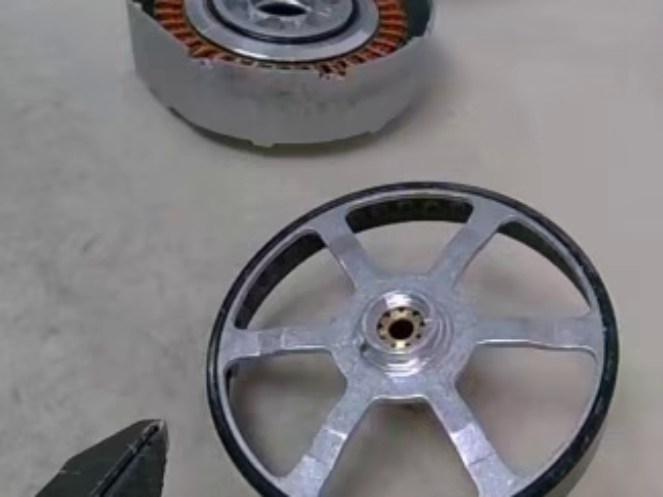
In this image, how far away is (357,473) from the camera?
136mm

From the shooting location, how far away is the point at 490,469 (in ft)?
0.391

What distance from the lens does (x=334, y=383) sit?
149 mm

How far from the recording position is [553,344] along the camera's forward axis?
0.428 feet

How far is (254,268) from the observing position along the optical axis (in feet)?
0.487

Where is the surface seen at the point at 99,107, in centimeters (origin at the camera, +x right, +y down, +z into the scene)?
(-5.8, -3.5, 20.6)

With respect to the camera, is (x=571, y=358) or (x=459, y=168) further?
(x=459, y=168)

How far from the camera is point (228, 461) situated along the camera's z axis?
0.447 feet

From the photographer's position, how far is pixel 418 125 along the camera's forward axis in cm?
21.0

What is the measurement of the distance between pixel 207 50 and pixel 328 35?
0.099 feet

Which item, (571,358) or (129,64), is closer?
(571,358)

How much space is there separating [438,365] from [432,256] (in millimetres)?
43

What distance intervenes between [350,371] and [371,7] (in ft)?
0.401

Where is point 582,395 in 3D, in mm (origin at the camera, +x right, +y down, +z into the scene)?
(47, 27, 148)

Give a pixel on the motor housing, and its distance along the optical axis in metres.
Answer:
(283, 39), 0.203 metres

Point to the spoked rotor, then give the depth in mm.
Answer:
(408, 367), 128 mm

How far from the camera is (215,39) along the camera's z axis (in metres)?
0.201

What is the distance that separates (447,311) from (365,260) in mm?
18
